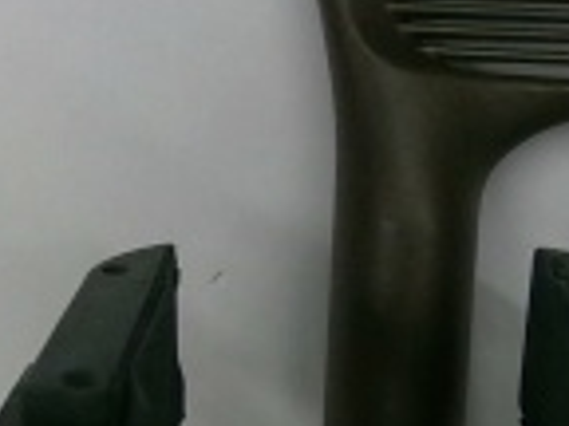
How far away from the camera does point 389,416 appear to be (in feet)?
0.359

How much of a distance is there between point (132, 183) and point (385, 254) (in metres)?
0.039

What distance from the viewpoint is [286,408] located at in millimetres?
126

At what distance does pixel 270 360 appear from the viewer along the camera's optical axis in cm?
12.5

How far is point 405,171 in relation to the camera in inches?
4.35

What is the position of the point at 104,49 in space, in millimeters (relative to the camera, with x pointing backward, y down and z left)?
(-123, -23, 25)

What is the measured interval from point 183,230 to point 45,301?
2.3cm

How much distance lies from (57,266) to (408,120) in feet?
0.181

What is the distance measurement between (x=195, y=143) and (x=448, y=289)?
41mm

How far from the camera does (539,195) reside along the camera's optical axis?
0.396 feet

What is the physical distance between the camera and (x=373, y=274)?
112 millimetres

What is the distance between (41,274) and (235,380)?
1.28 inches

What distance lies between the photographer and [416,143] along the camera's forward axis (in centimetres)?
11.0

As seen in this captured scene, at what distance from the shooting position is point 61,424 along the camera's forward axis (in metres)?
0.068

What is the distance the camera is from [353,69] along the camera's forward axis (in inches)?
4.42

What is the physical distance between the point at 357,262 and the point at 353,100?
0.069 ft

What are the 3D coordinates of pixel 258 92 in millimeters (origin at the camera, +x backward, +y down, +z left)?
(-122, -17, 4)

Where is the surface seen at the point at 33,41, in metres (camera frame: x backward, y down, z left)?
(-0.123, -0.024, 0.036)
